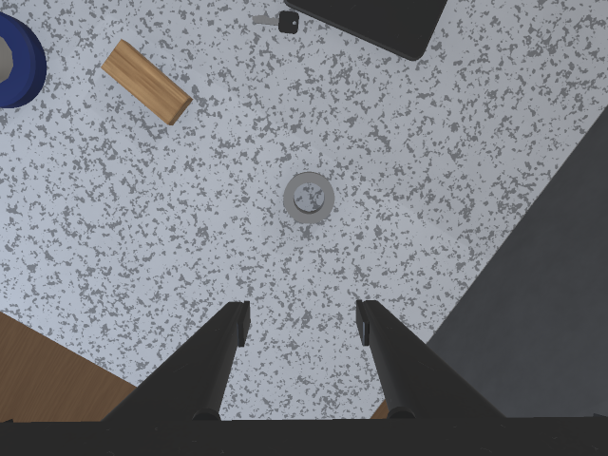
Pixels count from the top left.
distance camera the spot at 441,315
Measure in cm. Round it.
45
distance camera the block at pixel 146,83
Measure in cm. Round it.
39
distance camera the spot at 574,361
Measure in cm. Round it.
58
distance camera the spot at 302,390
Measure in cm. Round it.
47
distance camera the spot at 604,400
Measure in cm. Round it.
51
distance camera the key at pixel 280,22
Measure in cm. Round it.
39
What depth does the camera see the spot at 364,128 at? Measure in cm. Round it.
41
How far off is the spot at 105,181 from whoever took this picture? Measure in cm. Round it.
43
